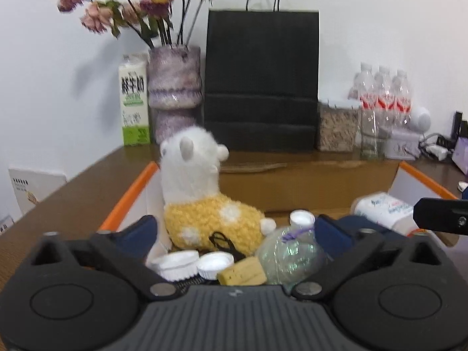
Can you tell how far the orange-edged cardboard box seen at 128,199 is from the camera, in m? I'd estimate 0.198 metres.
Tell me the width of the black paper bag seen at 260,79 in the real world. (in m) About 0.252 metres across.
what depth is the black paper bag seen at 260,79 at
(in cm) Its depth is about 52.8 centimetres.
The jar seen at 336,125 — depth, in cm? About 54.6 centimetres from the camera.
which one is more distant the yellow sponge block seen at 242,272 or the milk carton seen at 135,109 The milk carton is more distant.
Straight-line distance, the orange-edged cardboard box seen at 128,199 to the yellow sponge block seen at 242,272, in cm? Best guess: 11.3 centimetres.
